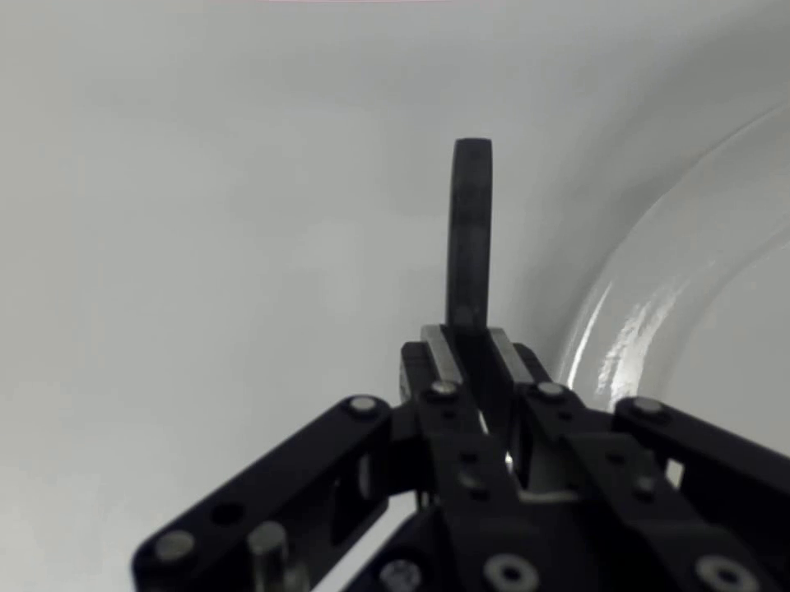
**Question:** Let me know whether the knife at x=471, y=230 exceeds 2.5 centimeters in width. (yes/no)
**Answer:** No.

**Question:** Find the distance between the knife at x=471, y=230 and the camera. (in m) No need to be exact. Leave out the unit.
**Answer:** 0.16

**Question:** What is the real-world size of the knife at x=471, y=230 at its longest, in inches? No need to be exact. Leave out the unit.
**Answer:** 2

